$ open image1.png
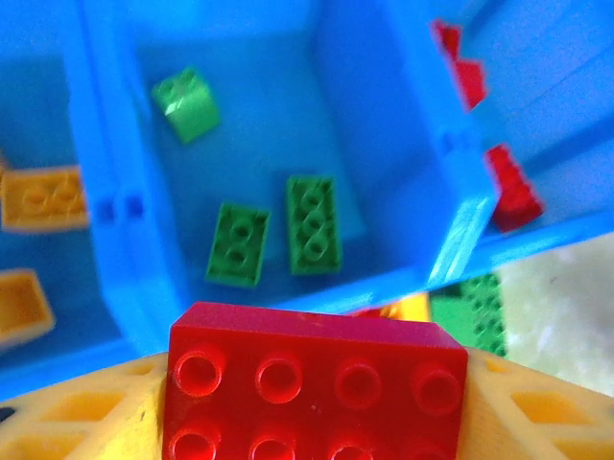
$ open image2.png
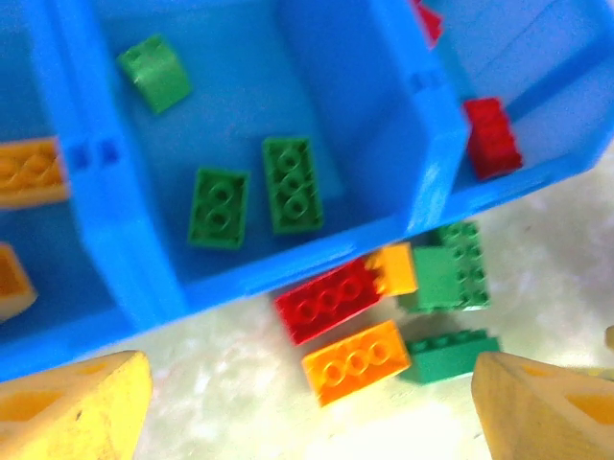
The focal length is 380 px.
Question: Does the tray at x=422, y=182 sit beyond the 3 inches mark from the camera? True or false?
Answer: True

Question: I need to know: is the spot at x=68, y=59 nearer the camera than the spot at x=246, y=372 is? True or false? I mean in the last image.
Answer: True

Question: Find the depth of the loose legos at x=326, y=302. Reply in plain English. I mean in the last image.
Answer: It's about 9.5 inches away.

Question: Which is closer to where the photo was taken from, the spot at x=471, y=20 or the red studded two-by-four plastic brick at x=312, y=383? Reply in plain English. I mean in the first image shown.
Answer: The red studded two-by-four plastic brick at x=312, y=383 is nearer the lens.

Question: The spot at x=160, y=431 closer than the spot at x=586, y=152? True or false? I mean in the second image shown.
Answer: True

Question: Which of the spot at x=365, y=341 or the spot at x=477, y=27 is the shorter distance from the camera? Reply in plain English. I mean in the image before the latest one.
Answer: Should be the spot at x=365, y=341.

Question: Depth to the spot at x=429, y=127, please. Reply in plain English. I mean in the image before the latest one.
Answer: 7.2 inches or so.

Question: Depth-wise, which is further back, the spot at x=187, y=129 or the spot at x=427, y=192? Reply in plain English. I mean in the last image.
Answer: The spot at x=187, y=129 is more distant.

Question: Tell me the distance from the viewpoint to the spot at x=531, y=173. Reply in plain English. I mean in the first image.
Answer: Maybe 12.2 inches.

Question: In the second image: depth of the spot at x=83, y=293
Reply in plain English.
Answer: It's about 8.9 inches away.

